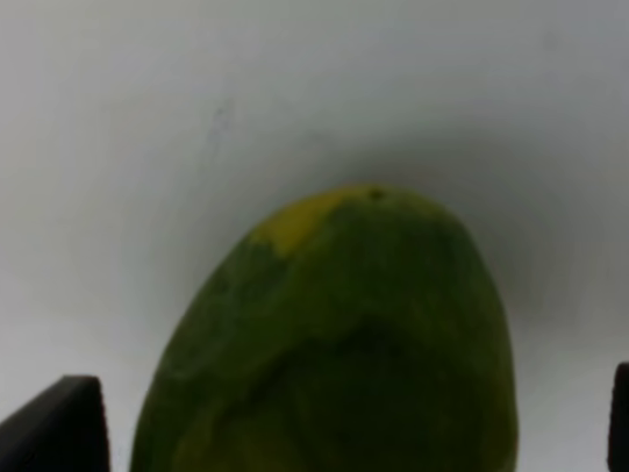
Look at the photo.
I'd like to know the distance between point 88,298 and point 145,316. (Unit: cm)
1.2 centimeters
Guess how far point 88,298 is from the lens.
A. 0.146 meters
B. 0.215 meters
A
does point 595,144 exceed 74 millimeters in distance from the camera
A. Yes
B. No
A
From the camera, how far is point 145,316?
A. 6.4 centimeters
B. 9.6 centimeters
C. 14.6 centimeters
C
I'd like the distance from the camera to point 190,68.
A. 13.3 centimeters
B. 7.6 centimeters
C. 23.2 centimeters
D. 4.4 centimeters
A
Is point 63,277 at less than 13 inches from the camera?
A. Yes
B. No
A
